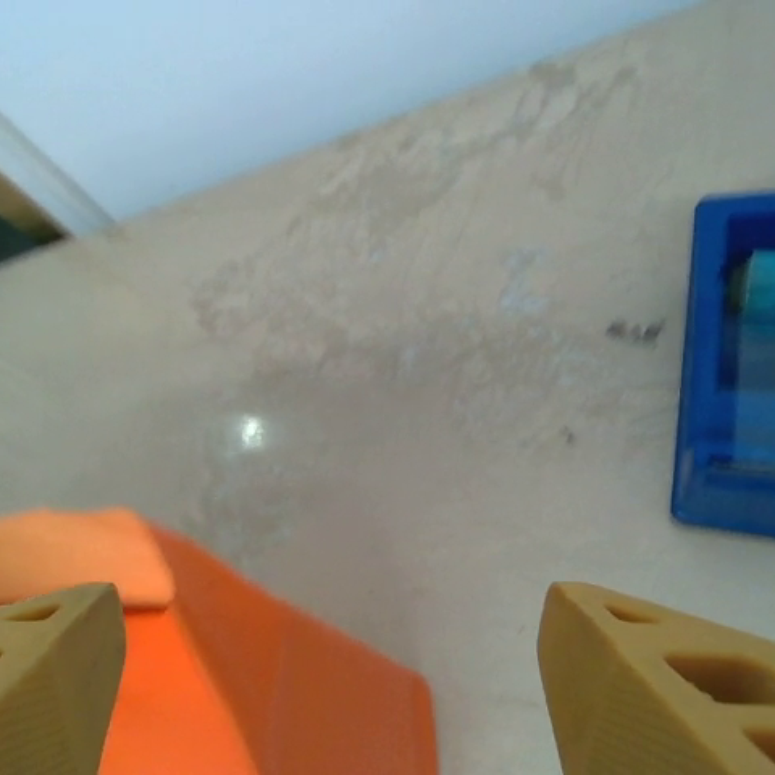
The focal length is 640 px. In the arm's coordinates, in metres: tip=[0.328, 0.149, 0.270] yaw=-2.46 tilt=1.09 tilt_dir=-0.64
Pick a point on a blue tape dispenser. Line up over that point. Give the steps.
Blue tape dispenser: pixel (761, 364)
Where the gripper would land: (577, 730)
Gap right in the image ≈ 0.108 m
Gap up in the image ≈ 0.130 m
Image right, in the arm's axes = (cos(yaw), sin(yaw)) = (cos(-2.46), sin(-2.46)) = (-0.777, -0.630)
Image up, in the arm's axes = (-sin(yaw), cos(yaw)) = (0.630, -0.777)
Move = gap right × image right + gap up × image up = 0.108 × (-0.777, -0.630) + 0.130 × (0.630, -0.777) = (-0.002, -0.169) m
New position = tip + move = (0.328, 0.149) + (-0.002, -0.169) = (0.326, -0.020) m
Distance to move = √((-0.002)² + (-0.169)²) = 0.169 m
Lined up before moving (within 0.02 m)? 0.169 ≥ 0.02, so no
